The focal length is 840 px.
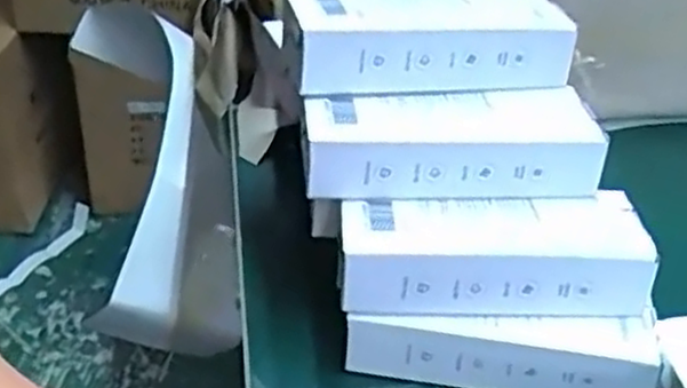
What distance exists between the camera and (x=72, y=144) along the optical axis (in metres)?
1.771

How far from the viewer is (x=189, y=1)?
1.583 metres

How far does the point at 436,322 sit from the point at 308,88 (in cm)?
14.3

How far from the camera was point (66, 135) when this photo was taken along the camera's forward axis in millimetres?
1760

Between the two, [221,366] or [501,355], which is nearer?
[501,355]

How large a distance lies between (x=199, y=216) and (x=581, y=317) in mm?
636

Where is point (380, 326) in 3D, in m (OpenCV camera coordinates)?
(0.019, 0.069, 0.436)

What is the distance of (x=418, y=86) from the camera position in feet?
1.556

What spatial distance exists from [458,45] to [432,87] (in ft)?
0.091

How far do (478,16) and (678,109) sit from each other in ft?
0.922

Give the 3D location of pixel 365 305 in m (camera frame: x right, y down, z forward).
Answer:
(0.011, 0.057, 0.432)

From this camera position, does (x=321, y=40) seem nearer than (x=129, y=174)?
Yes

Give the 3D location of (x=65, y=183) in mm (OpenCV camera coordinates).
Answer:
(-593, -22, 1816)

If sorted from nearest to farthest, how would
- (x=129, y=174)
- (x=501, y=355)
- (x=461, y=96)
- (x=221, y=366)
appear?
(x=501, y=355) → (x=461, y=96) → (x=221, y=366) → (x=129, y=174)

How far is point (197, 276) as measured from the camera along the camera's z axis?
101.0 centimetres

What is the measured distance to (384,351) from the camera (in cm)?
44.5

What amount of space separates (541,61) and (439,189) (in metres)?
0.103

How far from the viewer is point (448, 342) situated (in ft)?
1.428

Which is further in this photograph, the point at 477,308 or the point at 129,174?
the point at 129,174

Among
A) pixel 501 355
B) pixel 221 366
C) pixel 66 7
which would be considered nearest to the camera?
pixel 501 355

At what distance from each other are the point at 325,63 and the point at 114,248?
55.45 inches

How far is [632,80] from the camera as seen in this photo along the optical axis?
678 millimetres

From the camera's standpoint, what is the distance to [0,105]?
1767 mm
